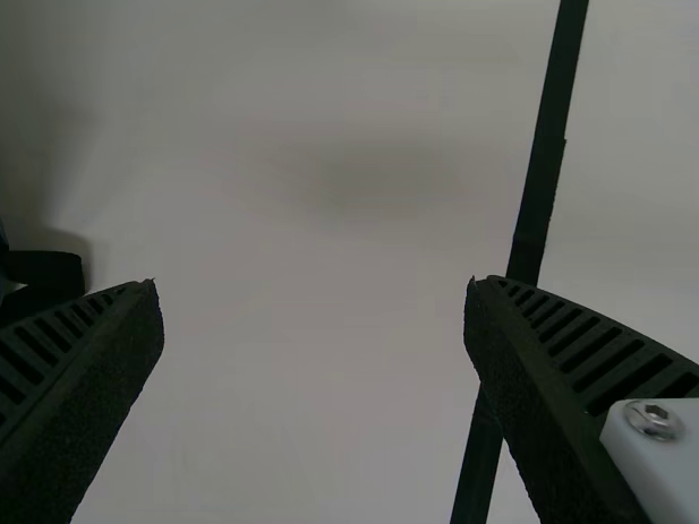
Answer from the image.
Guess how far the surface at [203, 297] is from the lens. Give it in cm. 29.4cm.
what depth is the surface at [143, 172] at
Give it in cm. 32.5cm.
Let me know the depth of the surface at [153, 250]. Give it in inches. 12.1in.
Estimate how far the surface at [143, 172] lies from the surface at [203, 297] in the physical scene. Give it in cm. 10.9cm.
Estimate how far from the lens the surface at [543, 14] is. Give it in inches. 12.0in.
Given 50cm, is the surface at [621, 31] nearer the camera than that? Yes.
